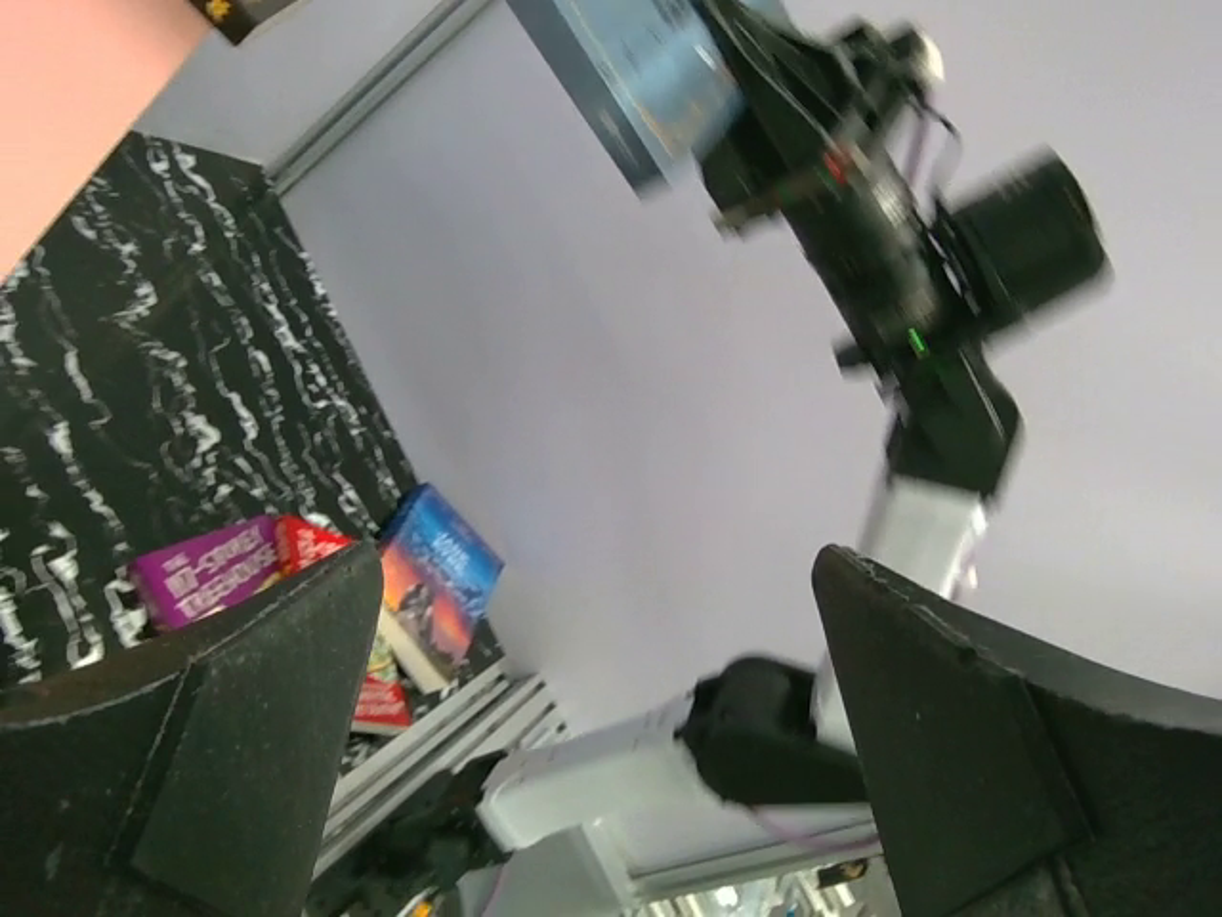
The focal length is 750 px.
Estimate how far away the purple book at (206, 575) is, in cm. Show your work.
Real size ≈ 11.7 cm
Endpoints: (143, 597), (276, 553)
Size in pixels = √((276 − 143)² + (597 − 553)²) = 140 px
Distance from the camera = focal length × real size ÷ size in pixels = 750 × 11.7 ÷ 140 = 62.7 cm
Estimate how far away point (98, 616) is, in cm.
55.5
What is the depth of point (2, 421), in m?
0.559
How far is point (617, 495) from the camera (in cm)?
87.8
